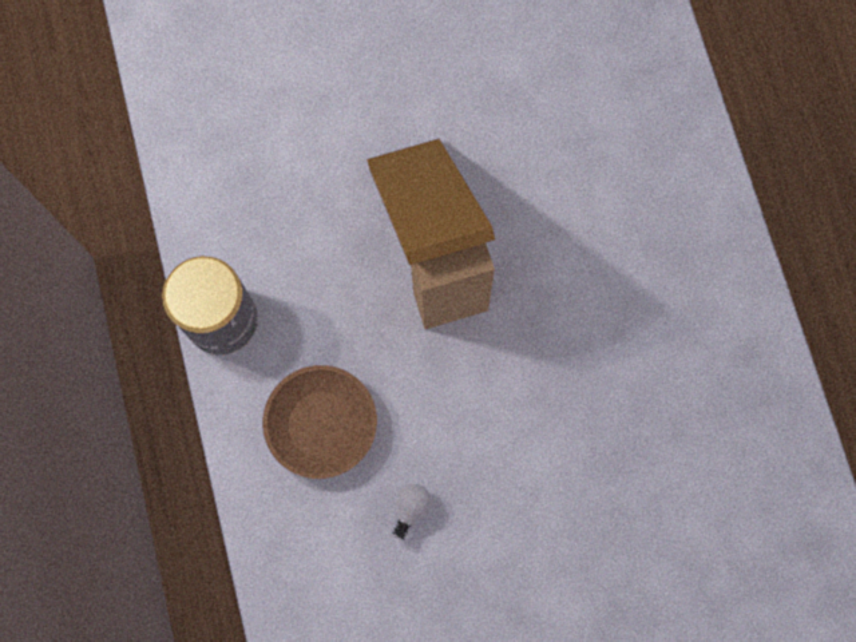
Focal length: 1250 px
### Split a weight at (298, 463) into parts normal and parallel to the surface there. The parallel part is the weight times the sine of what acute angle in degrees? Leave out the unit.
51

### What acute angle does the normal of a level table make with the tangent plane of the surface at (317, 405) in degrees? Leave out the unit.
90

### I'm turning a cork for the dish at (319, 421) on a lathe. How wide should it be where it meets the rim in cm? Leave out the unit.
10.2

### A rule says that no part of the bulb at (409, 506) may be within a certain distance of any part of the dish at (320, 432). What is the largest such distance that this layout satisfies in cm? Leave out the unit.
4.7

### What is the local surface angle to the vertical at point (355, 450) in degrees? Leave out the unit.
41

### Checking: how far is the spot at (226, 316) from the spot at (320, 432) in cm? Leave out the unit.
16.1

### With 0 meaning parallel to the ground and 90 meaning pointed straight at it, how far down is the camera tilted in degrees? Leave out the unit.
77

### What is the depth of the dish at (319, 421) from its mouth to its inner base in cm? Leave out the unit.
2.3

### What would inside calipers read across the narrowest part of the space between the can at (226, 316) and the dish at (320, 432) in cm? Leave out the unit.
5.6

